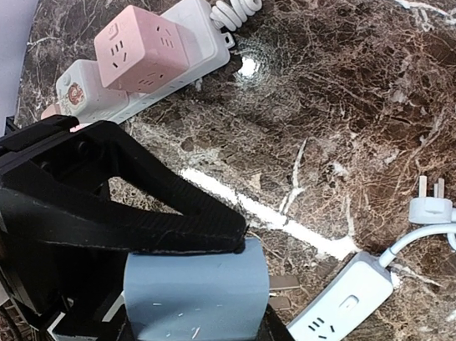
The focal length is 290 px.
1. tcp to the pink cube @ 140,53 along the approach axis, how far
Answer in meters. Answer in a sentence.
Along where the gripper points, the separation between its tips and the pink cube @ 140,53 is 0.170 m.
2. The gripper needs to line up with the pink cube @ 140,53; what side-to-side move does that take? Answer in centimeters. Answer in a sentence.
The horizontal offset in the image from the tool tip to the pink cube @ 140,53 is 4.4 cm to the left.
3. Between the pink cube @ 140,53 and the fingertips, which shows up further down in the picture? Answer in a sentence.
The fingertips are further down in the picture.
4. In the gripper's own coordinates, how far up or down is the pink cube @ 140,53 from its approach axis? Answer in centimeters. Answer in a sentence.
The gripper's vertical error to the pink cube @ 140,53, expressed in its own frame, is 8.2 cm up.
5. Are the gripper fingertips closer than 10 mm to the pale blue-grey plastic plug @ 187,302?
no
